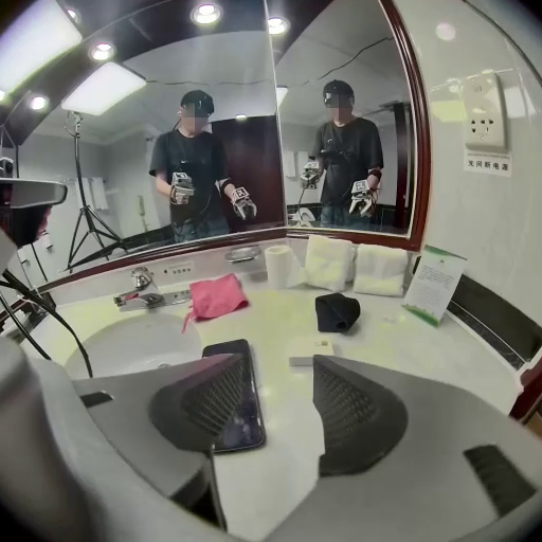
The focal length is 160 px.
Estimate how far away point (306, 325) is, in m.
0.302
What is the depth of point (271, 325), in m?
0.309
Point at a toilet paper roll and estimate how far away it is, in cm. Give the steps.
Location: (284, 270)
Opposite edges: (267, 268), (299, 264)
Size in pixels = sqrt((299 - 267)^2 + (268 - 264)^2) = 32 px
True size ≈ 8.1 cm
Distance = focal length * true size / size in pixels = 160 * 8.1 / 32 = 40.5 cm
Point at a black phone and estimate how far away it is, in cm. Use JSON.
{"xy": [249, 418], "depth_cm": 15.1}
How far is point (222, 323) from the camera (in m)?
0.323
